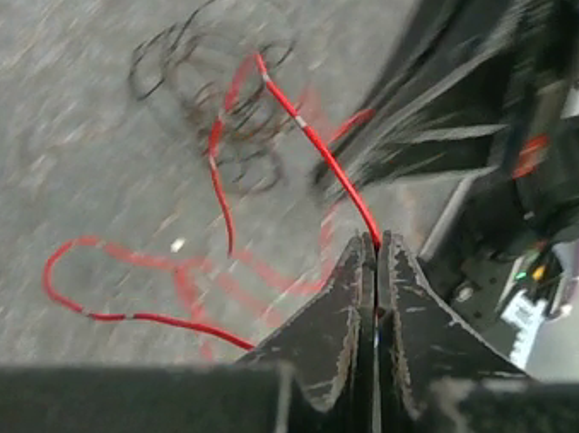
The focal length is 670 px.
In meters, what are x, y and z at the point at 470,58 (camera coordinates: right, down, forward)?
(0.067, -0.059, 0.240)

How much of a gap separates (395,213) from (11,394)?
53.5 cm

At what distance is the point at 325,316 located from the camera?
9.8 cm

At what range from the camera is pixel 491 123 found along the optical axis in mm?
271

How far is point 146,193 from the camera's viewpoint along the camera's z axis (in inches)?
18.62

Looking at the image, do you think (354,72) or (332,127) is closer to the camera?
(332,127)

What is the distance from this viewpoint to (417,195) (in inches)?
22.93

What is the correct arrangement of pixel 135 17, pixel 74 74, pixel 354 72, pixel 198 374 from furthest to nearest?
pixel 354 72
pixel 135 17
pixel 74 74
pixel 198 374

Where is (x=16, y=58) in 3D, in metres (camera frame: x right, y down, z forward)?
(-0.182, -0.107, 0.473)

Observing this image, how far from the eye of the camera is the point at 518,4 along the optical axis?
0.224 meters

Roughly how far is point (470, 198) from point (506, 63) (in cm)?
35.0

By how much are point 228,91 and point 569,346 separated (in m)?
0.374

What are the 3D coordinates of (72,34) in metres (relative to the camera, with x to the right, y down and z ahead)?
(-0.154, -0.132, 0.498)

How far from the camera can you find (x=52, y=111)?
468mm

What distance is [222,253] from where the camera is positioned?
479 millimetres

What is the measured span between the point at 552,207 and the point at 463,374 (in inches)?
17.36

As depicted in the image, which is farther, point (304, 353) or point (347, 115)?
point (347, 115)

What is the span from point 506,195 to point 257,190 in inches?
8.07

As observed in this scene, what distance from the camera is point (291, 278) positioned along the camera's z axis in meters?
0.494

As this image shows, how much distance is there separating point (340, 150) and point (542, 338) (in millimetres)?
393

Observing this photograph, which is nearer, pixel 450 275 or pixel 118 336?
pixel 118 336

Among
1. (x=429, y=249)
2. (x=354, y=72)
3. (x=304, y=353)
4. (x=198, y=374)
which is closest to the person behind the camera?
(x=198, y=374)

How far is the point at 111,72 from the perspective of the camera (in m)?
0.500
